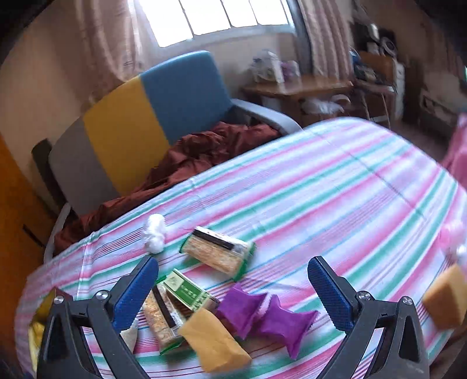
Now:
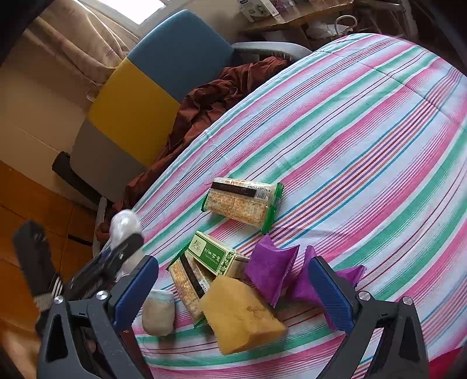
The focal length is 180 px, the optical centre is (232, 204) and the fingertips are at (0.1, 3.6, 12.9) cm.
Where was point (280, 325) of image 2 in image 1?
[247, 354]
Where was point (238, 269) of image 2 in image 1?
[210, 307]
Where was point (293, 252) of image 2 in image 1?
[261, 298]
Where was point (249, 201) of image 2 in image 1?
[226, 253]
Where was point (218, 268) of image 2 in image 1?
[193, 304]
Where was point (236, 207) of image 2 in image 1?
[213, 255]
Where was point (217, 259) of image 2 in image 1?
[193, 295]
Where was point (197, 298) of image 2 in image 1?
[167, 327]
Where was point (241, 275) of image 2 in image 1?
[214, 312]
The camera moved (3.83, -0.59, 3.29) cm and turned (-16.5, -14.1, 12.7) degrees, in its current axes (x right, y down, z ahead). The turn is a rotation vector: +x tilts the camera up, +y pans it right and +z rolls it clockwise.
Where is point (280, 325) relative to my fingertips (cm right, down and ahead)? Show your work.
In image 1: (247, 354)
Lens distortion: too large to triangulate
Estimated depth ≈ 12.3 cm
Right of the camera ≈ 4.0 cm
Down from the camera ≈ 10.2 cm
Offset = (right, down, depth) - fingertips = (4.0, 10.2, 12.3) - (0.1, 3.6, 12.9) = (3.9, 6.6, -0.6) cm
Between the fingers? no
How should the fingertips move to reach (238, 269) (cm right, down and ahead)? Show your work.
In image 1: (210, 307)
Lens distortion: noticeable, but triangulation still works here
Without the rotation = (210, 307) rotated by (16.5, 14.1, -12.7) degrees = (270, 245)
Disparity in x = 270 - 238 = 32 px
Pixels from centre = 270 - 232 = 38 px
Depth = (focal length * move right - pixels from centre * move ahead) / disparity = (180 * 3.83 - 38 * 3.29) / 32 = (689.4 - 125.02) / 32 = 564.38 / 32 = 17.6 cm
Right of the camera ≈ 0.6 cm
Down from the camera ≈ 6.7 cm
Offset = (right, down, depth) - fingertips = (0.6, 6.7, 17.6) - (0.1, 3.6, 12.9) = (0.5, 3.1, 4.7) cm
Between the fingers? no
